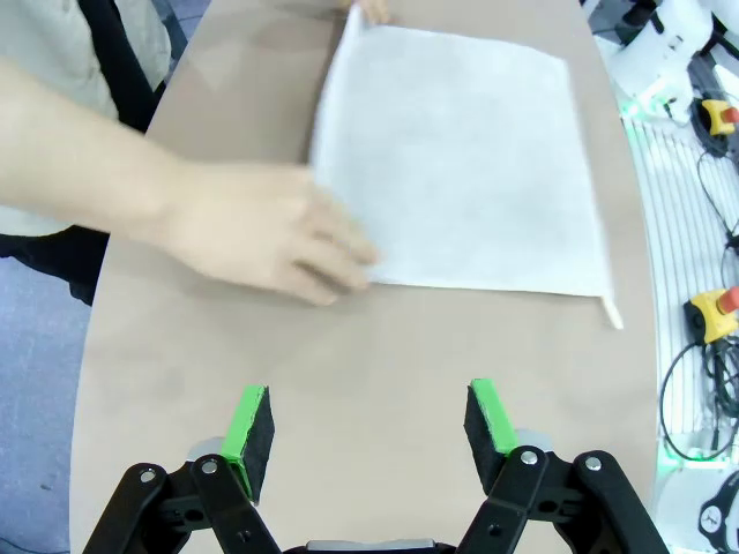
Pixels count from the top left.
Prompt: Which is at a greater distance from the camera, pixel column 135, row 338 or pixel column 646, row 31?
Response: Pixel column 646, row 31.

